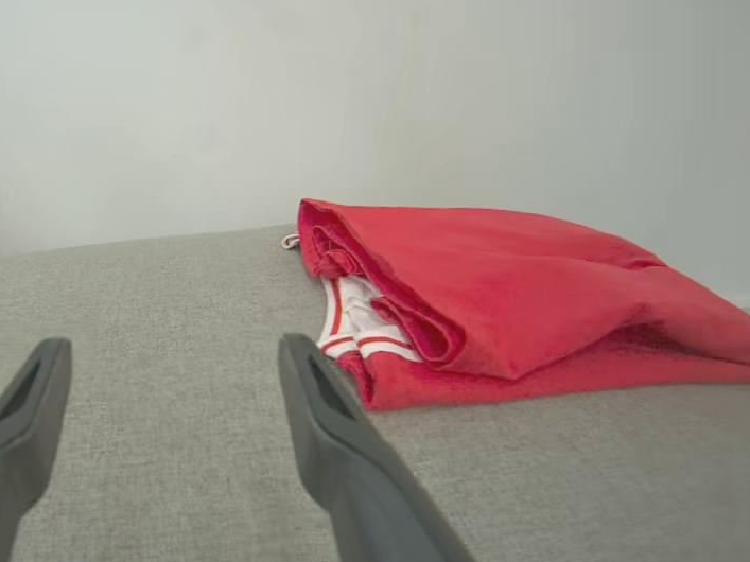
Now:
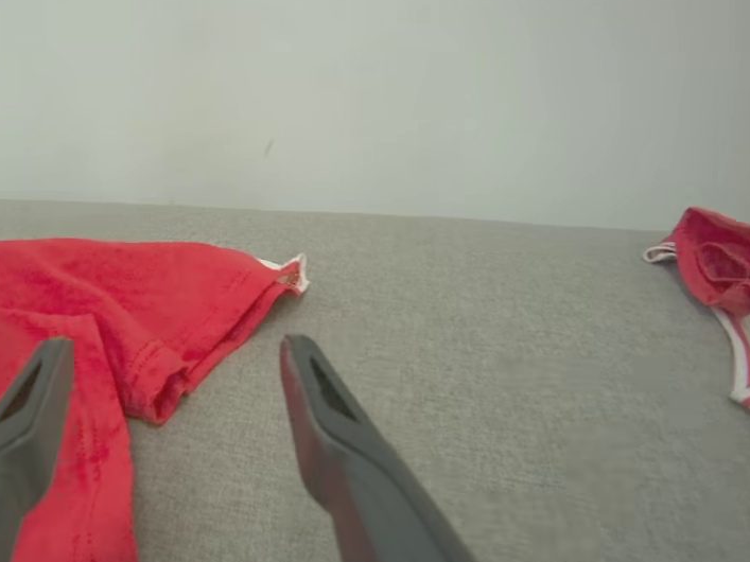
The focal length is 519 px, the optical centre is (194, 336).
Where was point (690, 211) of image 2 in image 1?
[303, 202]
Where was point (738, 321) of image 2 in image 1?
[336, 284]
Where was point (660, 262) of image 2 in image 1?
[293, 247]
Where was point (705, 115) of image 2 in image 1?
[343, 120]
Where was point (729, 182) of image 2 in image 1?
[376, 171]
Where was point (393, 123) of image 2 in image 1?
[99, 160]
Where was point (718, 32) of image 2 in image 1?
[332, 52]
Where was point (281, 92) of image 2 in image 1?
out of view
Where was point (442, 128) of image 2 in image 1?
[143, 159]
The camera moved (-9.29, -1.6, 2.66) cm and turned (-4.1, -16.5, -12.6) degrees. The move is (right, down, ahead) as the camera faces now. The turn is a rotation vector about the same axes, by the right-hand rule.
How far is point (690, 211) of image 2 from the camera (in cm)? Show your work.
In image 1: (303, 202)
Lens distortion: too large to triangulate
Depth ≈ 29.2 cm
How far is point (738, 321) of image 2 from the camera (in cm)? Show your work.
In image 1: (336, 284)
Lens distortion: too large to triangulate
Depth ≈ 24.7 cm
